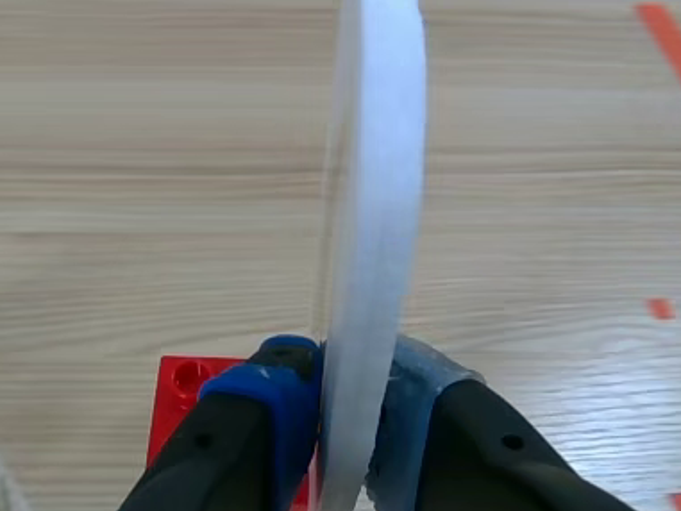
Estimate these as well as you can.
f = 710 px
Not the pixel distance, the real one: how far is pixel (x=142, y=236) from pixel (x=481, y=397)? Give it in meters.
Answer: about 0.215 m
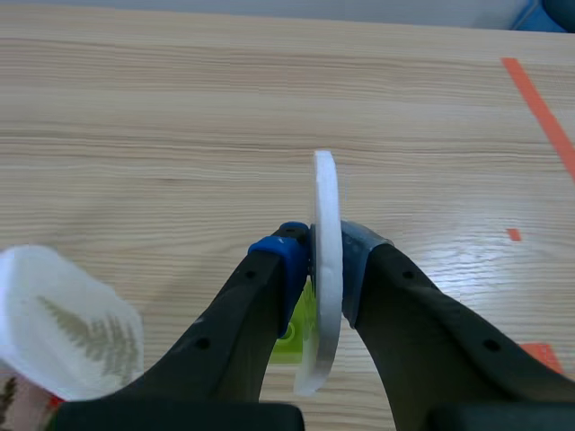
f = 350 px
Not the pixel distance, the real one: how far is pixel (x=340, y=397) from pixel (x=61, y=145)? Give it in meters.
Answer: about 0.276 m
